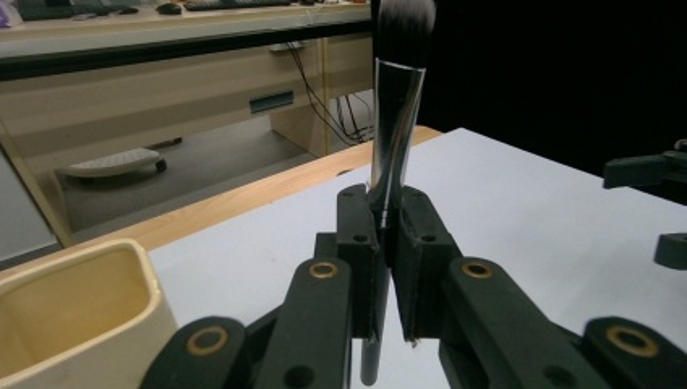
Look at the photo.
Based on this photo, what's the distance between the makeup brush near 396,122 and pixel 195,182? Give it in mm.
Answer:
1794mm
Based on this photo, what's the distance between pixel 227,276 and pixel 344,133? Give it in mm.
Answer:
1709mm
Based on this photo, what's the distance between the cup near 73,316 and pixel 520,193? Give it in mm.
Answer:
488mm
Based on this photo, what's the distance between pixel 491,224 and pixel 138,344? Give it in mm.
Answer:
370mm
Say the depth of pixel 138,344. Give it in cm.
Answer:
17.8cm
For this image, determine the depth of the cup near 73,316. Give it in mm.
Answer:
225mm
